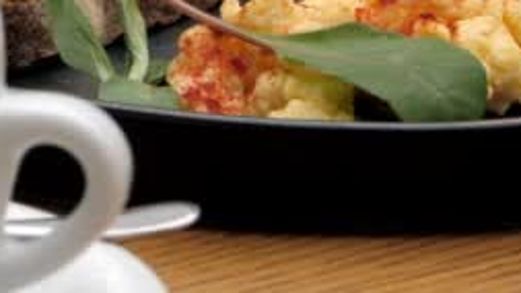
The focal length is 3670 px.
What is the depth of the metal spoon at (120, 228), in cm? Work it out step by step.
Opposite edges: (5, 223), (198, 220)
Real size across the view ≈ 4.2 cm
Apparent size = √((198 - 5)² + (223 - 220)²) = 193 px
Distance from the camera = focal length · real size / apparent size = 3670 · 4.2 / 193 = 79.9 cm
